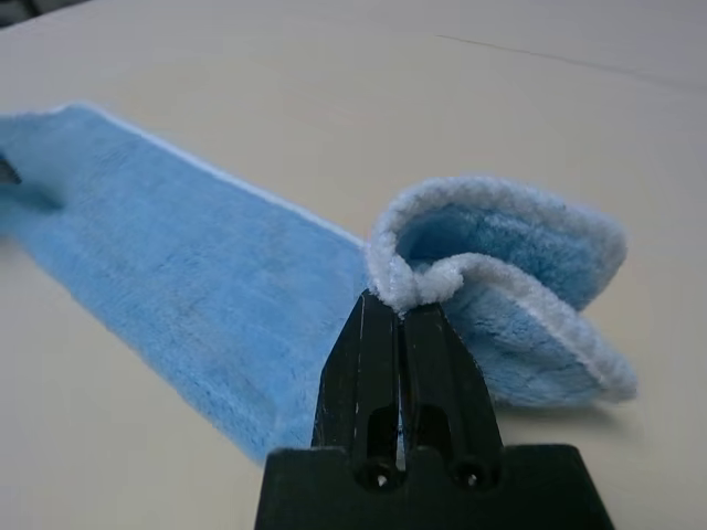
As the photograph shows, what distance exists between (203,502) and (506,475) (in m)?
0.13

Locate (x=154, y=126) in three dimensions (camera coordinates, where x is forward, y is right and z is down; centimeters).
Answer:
(35.0, -15.5, -11.0)

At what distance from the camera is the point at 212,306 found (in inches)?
8.33

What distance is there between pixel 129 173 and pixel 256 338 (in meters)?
0.17

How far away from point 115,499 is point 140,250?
12.8cm

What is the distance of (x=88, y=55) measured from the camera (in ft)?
1.55

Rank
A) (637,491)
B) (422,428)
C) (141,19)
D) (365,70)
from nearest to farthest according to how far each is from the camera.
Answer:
(422,428), (637,491), (365,70), (141,19)

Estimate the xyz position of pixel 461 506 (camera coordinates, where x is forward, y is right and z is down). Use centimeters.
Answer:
(5.9, 1.6, 3.3)

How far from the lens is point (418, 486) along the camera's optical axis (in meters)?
0.06

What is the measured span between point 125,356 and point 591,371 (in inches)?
7.49

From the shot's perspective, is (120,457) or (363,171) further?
(363,171)

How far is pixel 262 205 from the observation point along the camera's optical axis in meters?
0.26

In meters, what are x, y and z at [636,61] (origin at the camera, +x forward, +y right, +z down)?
(0.369, 0.247, -0.172)

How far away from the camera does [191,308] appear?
211 mm

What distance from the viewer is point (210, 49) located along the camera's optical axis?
46.0 centimetres

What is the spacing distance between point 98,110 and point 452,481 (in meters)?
0.41

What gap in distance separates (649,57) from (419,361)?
42.0 centimetres

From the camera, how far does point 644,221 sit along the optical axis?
0.24m

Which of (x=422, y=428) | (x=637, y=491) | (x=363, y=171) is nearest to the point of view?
(x=422, y=428)

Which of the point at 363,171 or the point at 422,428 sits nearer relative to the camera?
the point at 422,428

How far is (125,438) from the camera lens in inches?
6.91

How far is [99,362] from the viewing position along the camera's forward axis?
0.659ft
